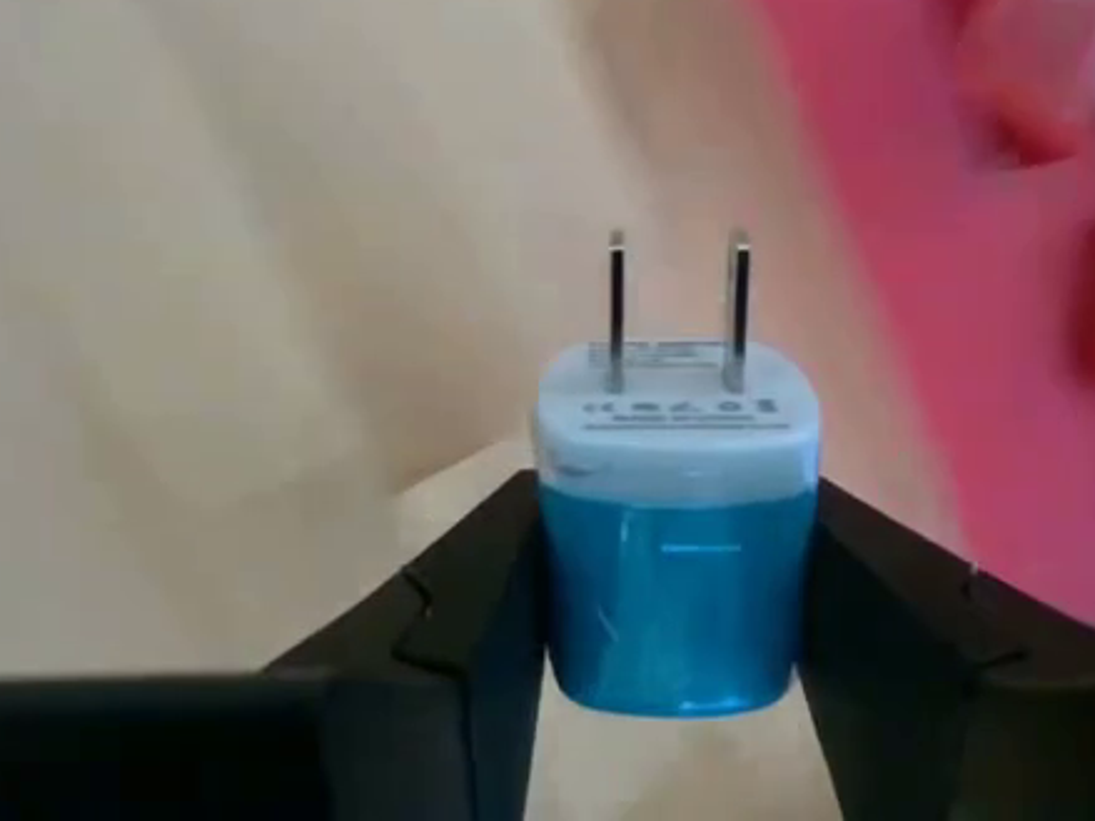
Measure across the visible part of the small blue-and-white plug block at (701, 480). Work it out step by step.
Real size: about 2.9 cm
Edge pixels: (537, 480), (816, 480)
Apparent size = 816 - 537 = 279 px
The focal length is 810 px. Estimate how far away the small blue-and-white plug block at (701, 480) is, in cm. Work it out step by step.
Distance from the camera = focal length * real size / apparent size = 810 * 2.9 / 279 = 8.4 cm
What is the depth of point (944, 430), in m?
0.257
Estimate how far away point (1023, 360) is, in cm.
26.5
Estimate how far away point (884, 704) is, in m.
0.074
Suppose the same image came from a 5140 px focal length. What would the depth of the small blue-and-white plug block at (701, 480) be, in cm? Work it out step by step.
Distance from the camera = focal length * real size / apparent size = 5140 * 2.9 / 279 = 53.4 cm
